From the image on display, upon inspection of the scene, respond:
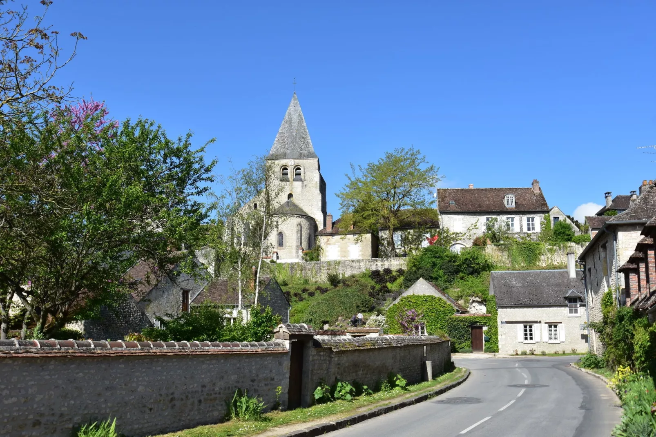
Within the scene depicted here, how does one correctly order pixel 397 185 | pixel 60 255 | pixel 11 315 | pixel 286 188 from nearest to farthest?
pixel 60 255, pixel 11 315, pixel 397 185, pixel 286 188

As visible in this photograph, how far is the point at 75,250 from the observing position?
1622cm

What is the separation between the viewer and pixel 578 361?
104 ft

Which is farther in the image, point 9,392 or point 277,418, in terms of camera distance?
point 277,418

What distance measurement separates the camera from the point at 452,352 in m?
41.2

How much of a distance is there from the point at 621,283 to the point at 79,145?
18.5m

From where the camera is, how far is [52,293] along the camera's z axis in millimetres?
17094

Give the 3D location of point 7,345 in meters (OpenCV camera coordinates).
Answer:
(-4.18, 1.66, 7.77)

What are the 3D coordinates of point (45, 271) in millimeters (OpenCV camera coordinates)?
(-7625, 1437, 16047)

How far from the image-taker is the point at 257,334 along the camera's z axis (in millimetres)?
14227

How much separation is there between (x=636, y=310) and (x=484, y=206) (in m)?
44.3

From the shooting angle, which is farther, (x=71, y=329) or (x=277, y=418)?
(x=71, y=329)

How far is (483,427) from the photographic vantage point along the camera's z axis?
11867 millimetres

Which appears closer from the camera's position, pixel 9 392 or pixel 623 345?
pixel 9 392

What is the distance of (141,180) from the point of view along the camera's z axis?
19547mm

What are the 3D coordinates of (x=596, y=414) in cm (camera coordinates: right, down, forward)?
(612, 447, 1355)

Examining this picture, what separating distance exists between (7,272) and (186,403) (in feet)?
26.6

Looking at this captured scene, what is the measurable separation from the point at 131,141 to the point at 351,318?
29.4 m

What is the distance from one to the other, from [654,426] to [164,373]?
7725mm

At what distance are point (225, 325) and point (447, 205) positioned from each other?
151 feet

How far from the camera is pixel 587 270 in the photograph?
29.5 m

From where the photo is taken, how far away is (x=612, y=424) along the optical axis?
12.1 m

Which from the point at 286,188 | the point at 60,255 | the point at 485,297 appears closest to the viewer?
the point at 60,255
